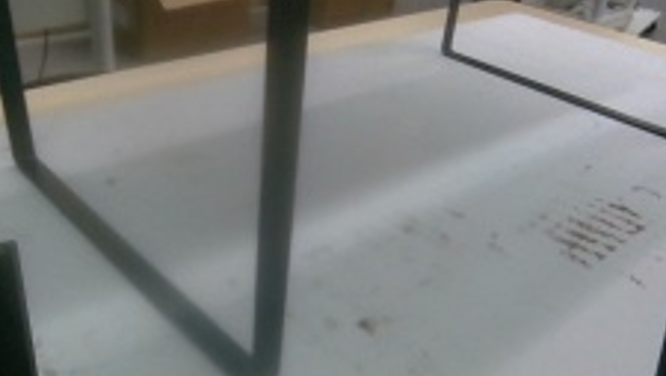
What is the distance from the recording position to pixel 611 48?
2.027 ft

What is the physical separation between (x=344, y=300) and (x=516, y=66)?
351 mm

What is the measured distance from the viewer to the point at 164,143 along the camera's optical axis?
0.361 meters

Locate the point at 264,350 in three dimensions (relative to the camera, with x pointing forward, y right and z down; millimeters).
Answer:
(202, -22, 52)

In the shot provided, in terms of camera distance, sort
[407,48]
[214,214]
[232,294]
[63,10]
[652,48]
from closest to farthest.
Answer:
[232,294] → [214,214] → [407,48] → [652,48] → [63,10]

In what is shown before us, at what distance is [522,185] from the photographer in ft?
1.204

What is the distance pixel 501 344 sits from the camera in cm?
24.9

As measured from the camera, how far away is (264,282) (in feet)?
0.616

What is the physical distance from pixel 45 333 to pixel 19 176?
0.121 m

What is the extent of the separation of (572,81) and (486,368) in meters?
0.351

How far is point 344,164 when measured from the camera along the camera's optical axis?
36.4 cm

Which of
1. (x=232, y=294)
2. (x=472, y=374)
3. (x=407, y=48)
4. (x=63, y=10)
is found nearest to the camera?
(x=472, y=374)

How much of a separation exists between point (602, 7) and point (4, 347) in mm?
2858

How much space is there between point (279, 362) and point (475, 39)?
1.481 feet

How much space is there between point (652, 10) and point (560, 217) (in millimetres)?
3465

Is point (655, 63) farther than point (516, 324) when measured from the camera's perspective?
Yes

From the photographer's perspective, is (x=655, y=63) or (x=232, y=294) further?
(x=655, y=63)

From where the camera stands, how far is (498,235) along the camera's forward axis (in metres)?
0.317

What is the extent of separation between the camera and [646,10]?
328.8 cm

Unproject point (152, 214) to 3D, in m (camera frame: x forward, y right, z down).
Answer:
(0.299, -0.086, 0.013)

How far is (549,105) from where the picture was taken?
477mm

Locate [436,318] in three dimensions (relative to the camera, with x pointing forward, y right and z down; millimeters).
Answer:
(258, 41, 52)

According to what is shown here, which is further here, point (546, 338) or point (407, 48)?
point (407, 48)
